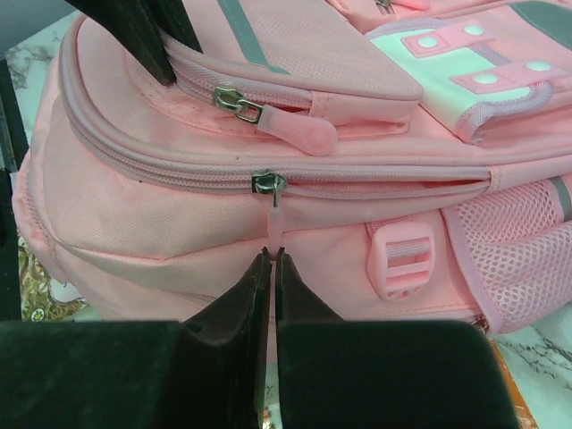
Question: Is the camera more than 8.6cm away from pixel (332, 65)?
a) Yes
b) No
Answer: a

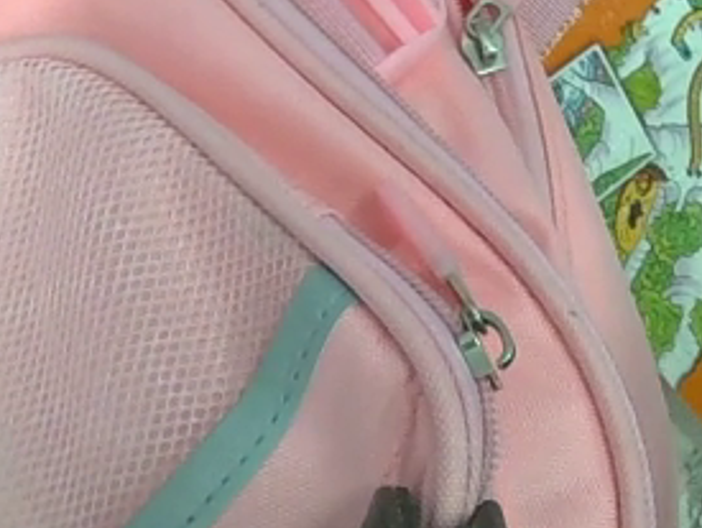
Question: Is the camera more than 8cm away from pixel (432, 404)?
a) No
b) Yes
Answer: b

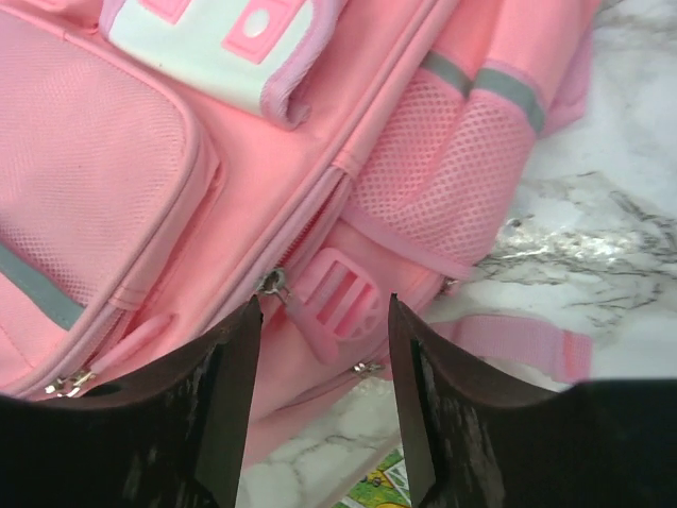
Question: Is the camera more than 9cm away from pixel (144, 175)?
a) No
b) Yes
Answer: b

